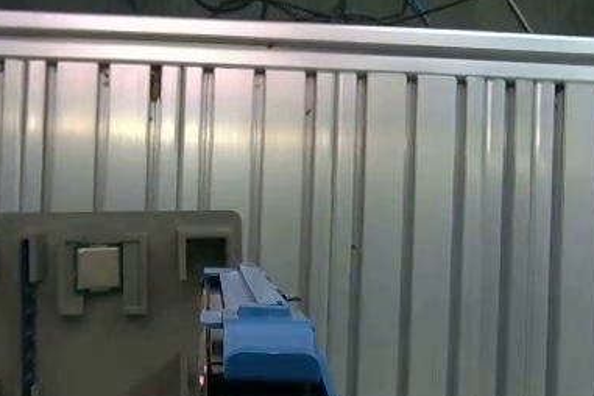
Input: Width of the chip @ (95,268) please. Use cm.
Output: I'd say 3.2 centimetres.
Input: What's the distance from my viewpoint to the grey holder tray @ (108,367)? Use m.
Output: Around 0.464 metres.
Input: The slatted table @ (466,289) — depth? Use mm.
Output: Its depth is about 483 millimetres.
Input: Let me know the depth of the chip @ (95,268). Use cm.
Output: I'd estimate 45.6 centimetres.
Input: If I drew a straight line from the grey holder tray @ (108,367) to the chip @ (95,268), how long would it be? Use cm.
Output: 7.5 centimetres
